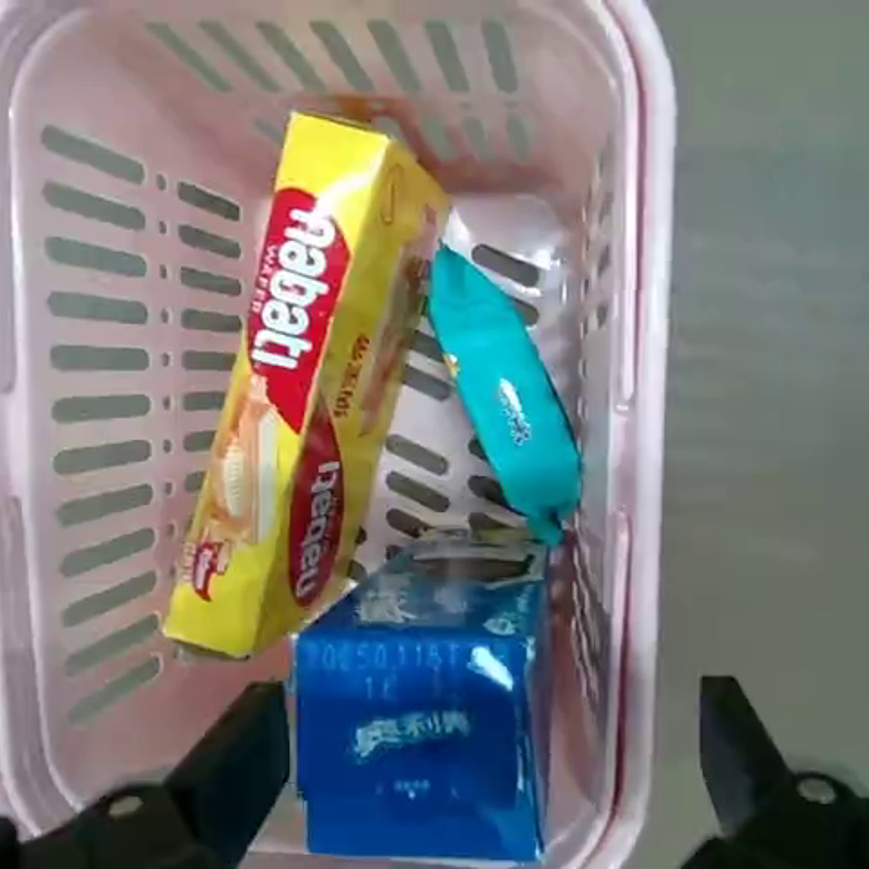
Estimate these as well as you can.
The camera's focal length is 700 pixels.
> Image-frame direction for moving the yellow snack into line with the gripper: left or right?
right
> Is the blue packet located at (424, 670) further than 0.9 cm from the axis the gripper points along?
yes
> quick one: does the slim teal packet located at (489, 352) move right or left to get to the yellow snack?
left
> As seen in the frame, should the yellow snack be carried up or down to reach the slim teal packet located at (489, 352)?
down
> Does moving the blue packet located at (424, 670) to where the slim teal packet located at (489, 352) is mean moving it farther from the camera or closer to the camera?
farther
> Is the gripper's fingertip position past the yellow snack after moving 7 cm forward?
no
